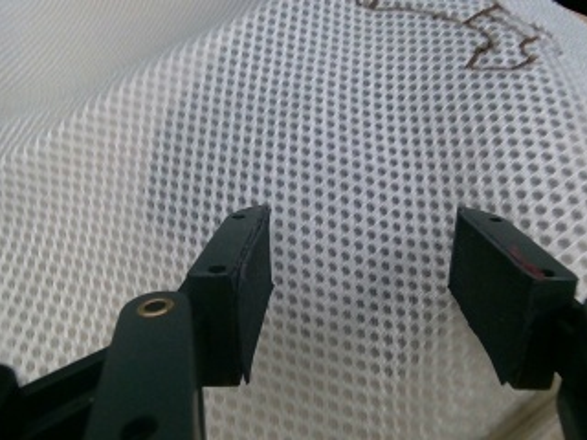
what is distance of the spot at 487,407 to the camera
9.8 cm.
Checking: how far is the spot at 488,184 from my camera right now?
11.2 cm.
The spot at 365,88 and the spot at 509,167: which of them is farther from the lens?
The spot at 365,88.
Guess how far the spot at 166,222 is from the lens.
14.1 cm.
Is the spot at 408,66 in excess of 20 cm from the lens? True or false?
False.
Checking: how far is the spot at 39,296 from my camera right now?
14.7 cm.
